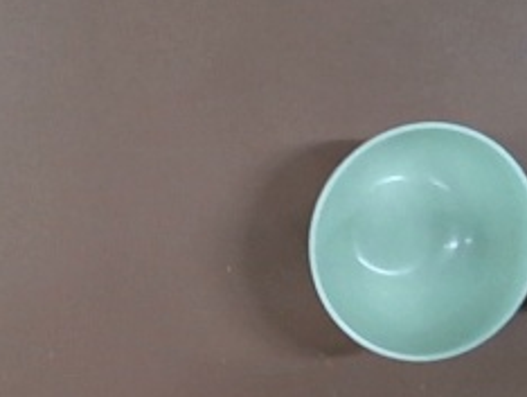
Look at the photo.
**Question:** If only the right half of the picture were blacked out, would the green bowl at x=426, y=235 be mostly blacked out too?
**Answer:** yes

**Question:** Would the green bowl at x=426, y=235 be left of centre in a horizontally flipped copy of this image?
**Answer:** yes

